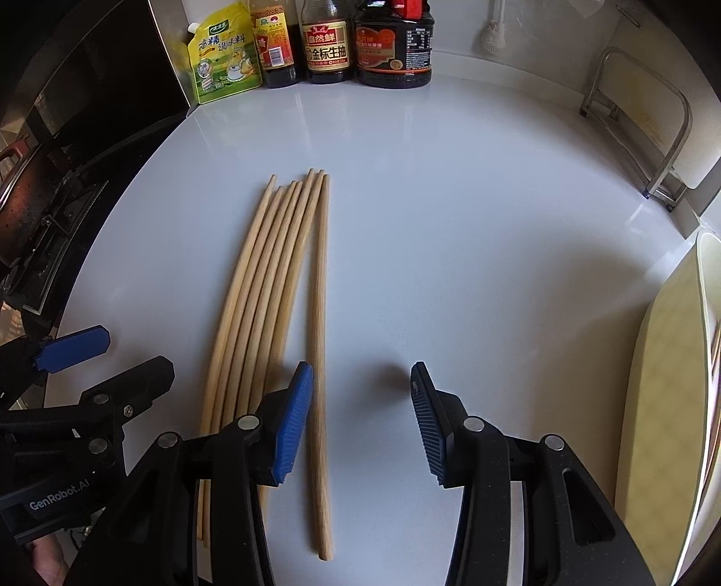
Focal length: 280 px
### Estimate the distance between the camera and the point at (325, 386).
13.0 centimeters.

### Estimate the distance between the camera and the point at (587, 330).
13.2 centimeters.

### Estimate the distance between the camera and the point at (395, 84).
26.2 centimeters.

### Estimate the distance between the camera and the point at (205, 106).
31.4 centimeters.

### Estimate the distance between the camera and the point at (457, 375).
12.9 centimeters.

